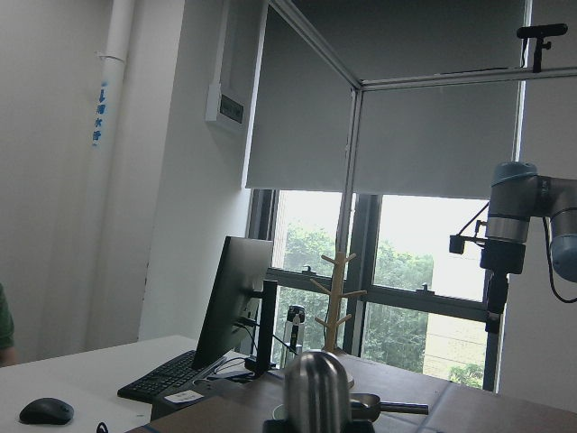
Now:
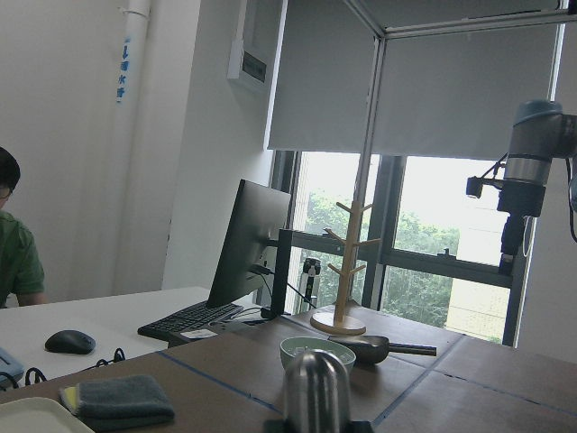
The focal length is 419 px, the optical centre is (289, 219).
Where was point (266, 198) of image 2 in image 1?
[250, 250]
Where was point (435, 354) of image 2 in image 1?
[426, 412]
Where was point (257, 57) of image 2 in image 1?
[234, 99]
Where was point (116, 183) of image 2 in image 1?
[91, 227]
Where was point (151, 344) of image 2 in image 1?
[132, 407]
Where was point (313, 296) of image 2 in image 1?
[298, 345]
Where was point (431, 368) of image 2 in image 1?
[423, 425]
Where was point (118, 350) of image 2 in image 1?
[101, 424]
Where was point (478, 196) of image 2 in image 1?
[461, 253]
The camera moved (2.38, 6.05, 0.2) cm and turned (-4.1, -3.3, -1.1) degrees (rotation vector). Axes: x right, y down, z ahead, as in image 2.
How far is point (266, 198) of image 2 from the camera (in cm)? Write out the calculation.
Match in image 1: (250, 250)
Lens distortion: small
Corrected for the turn = (250, 250) rotated by (4.1, 3.3, 1.1) degrees = (274, 219)
Parallax in y = 219 - 198 = 21 px
Pixels from centre = 219 - 219 = 0 px
Depth = (focal length * move down - pixels from centre * move ahead) / parallax = (419 * 6.05 - 0 * 0.2) / 21 = (2534.95 - 0) / 21 = 2534.95 / 21 = 120.7 cm
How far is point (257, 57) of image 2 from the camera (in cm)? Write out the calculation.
Match in image 1: (234, 99)
Lens distortion: small
Corrected for the turn = (234, 99) rotated by (4.1, 3.3, 1.1) degrees = (260, 66)
Parallax in y = 66 - 57 = 9 px, too small to triangulate
Depth by eye ≈ 284.7 cm
